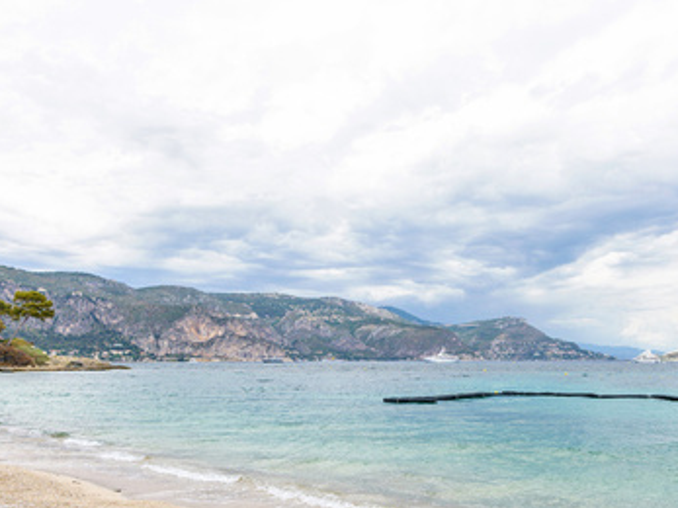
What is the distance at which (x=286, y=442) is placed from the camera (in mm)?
23764

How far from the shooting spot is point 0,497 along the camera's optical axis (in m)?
11.3

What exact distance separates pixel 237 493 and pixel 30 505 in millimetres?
5066

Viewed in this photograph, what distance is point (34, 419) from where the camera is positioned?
33.0m

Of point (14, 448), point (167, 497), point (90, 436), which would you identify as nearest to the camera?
point (167, 497)

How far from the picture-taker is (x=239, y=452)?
840 inches

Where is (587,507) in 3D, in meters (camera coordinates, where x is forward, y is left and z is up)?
(11.90, -6.28, -6.42)

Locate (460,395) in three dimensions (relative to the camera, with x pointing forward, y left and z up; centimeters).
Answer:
(5061, -1256, -1457)

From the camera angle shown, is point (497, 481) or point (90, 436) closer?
point (497, 481)

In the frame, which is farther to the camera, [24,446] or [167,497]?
[24,446]

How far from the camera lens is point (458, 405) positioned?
1761 inches

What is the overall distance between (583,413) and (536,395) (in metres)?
17.5

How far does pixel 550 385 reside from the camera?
69592mm

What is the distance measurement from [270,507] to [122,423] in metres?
21.8

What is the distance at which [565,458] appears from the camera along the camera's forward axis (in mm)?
18830

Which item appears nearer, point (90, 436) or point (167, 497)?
point (167, 497)

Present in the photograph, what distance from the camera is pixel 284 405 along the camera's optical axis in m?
43.4

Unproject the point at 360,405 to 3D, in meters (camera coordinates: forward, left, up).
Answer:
(44.09, -2.30, -13.17)

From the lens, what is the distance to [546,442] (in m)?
23.1

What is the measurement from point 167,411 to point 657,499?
33.1 metres

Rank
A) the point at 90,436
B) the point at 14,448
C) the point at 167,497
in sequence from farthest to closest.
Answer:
the point at 90,436
the point at 14,448
the point at 167,497

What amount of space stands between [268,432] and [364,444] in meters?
6.12

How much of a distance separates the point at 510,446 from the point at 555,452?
2286 millimetres
